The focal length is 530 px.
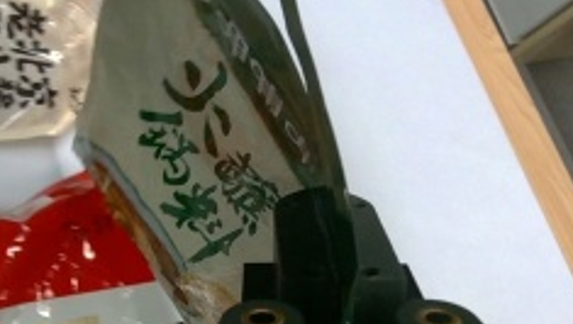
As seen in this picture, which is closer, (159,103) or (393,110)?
(159,103)

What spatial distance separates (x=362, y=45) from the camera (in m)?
0.38

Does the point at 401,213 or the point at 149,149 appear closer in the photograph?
the point at 149,149

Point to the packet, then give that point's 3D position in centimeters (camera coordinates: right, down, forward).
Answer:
(210, 91), at (-1.6, -1.5, 11.6)

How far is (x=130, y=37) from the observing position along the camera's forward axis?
131 millimetres

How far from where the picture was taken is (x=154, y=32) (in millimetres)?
122

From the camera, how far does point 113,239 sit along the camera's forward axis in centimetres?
22.6

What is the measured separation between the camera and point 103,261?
0.22 metres

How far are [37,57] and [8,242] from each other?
0.10 m

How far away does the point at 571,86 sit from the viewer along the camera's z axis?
65.22 inches

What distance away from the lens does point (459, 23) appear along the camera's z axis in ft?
1.58

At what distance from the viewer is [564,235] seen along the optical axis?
0.44 meters

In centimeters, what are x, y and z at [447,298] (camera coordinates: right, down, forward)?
(10.0, 8.5, 32.7)

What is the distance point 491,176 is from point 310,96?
0.33 m

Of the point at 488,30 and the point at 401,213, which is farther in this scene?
the point at 488,30

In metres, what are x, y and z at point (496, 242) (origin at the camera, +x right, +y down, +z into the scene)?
(0.145, 0.056, 0.367)

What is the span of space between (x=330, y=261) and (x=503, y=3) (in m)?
1.56

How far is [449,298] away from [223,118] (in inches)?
10.17
